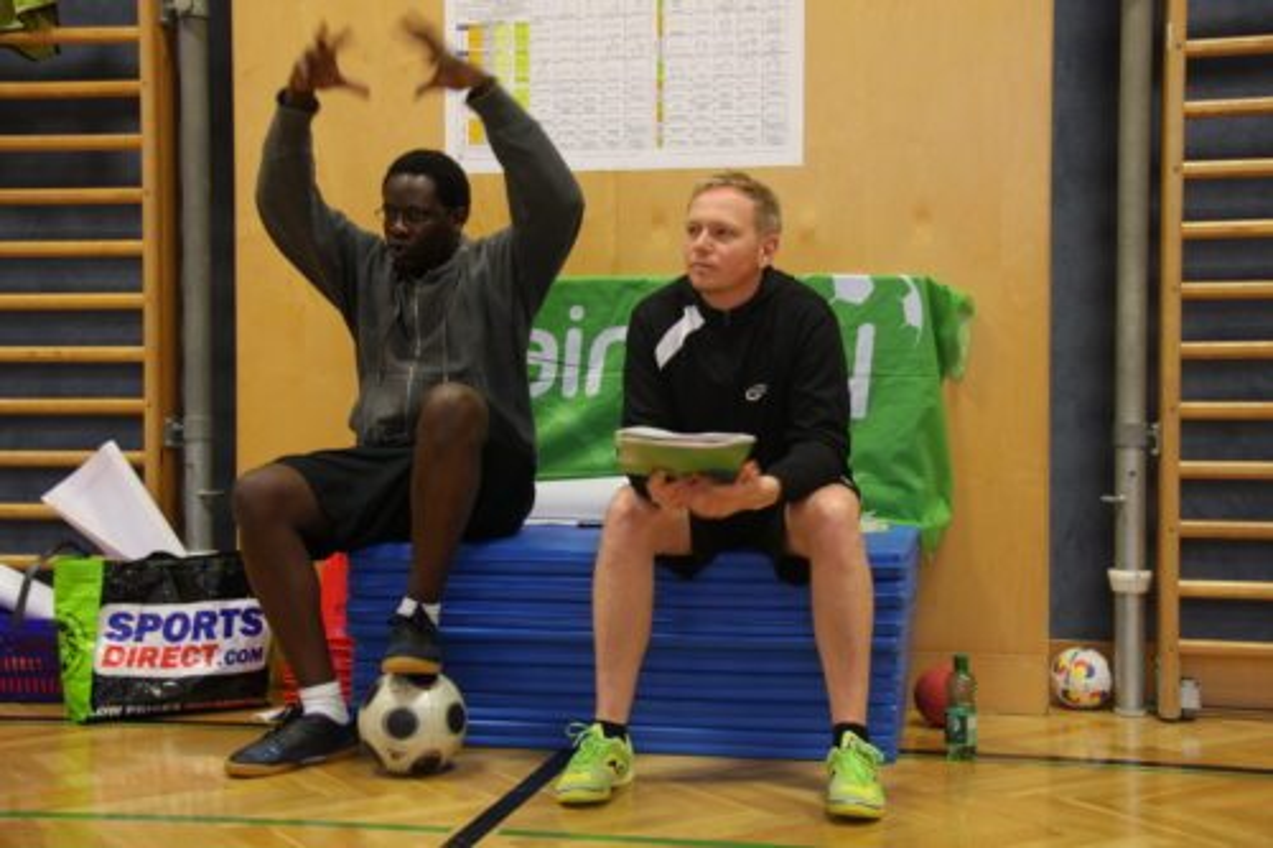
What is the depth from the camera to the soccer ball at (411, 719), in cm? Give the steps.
Edges: (356, 723), (466, 723)
True size parallel to the image plane ≈ 17.8 cm
Size in pixels = 466 - 356 = 110 px
Focal length ≈ 2810 px
Depth = focal length * true size / size in pixels = 2810 * 17.8 / 110 = 454.7 cm
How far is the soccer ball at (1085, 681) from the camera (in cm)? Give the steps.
Edges: (1081, 646), (1081, 709)
True size parallel to the image plane ≈ 13.4 cm
Size in pixels = 709 - 646 = 63 px
Depth = focal length * true size / size in pixels = 2810 * 13.4 / 63 = 597.7 cm
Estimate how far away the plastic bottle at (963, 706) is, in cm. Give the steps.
Edges: (961, 653), (960, 758)
True size parallel to the image plane ≈ 18.4 cm
Size in pixels = sqrt((961 - 960)^2 + (758 - 653)^2) = 105 px
Depth = focal length * true size / size in pixels = 2810 * 18.4 / 105 = 492.4 cm
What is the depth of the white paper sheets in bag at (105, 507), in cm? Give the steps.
Edges: (97, 449), (184, 556)
True size parallel to the image plane ≈ 29.7 cm
Size in pixels = sqrt((184 - 97)^2 + (556 - 449)^2) = 138 px
Depth = focal length * true size / size in pixels = 2810 * 29.7 / 138 = 604.8 cm
